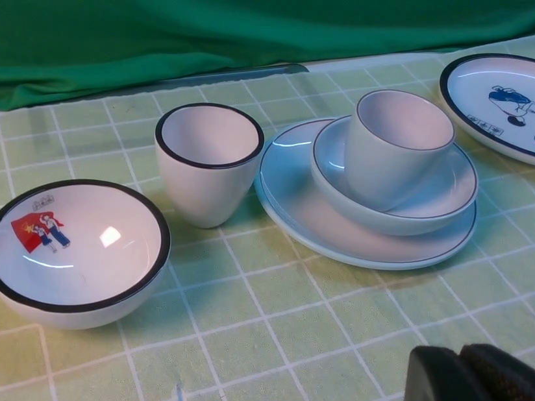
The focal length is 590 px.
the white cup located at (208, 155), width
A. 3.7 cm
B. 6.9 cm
B

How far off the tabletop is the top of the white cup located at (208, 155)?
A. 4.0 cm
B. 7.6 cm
B

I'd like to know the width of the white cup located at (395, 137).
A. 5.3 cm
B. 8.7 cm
B

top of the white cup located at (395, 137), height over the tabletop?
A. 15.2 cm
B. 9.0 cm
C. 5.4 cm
B

